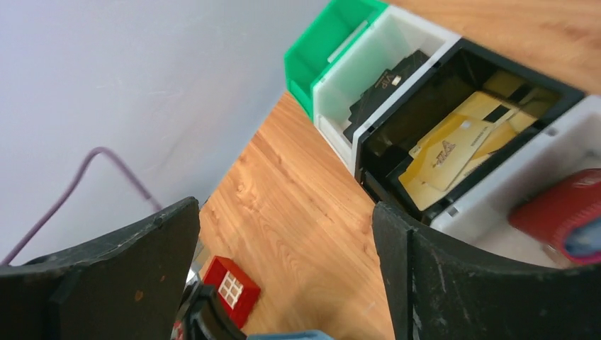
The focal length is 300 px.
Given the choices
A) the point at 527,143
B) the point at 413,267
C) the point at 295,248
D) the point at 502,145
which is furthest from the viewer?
the point at 295,248

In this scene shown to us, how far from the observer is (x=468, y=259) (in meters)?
0.074

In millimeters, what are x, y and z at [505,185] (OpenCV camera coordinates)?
(160, 14, 232)

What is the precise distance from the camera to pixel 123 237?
93 mm

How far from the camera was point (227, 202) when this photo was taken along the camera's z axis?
581 mm

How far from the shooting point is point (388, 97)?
38.5 cm

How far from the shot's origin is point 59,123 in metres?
0.493

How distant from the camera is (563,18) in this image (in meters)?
0.316

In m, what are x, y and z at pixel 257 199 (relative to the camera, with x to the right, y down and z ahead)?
(-0.069, 0.054, 0.529)

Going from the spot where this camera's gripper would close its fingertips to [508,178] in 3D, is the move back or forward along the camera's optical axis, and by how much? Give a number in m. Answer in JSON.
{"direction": "forward", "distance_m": 0.077}

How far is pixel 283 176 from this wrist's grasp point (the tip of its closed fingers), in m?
0.360

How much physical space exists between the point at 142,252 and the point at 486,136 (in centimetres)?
32.5

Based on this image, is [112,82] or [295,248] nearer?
[295,248]

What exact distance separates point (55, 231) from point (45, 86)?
28.8 cm

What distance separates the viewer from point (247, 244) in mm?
501

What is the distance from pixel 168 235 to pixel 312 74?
0.451 meters

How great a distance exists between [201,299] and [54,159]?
419 mm

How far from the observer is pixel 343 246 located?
0.385 metres

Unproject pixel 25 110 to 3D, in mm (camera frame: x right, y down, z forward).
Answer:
(-419, -89, 464)

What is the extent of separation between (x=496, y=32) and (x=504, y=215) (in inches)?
9.03

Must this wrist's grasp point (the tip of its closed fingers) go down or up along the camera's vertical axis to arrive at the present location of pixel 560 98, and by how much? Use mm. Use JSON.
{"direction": "up", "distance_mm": 71}

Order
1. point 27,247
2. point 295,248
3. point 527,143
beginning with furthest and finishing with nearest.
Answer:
point 27,247, point 295,248, point 527,143

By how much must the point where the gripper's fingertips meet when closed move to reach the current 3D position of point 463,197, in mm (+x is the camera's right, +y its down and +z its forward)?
(138, 6, 90)

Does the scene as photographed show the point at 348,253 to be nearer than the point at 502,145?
No

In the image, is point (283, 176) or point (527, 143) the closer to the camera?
point (527, 143)

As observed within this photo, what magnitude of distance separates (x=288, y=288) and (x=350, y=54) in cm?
32.3

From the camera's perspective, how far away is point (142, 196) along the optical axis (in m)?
0.627
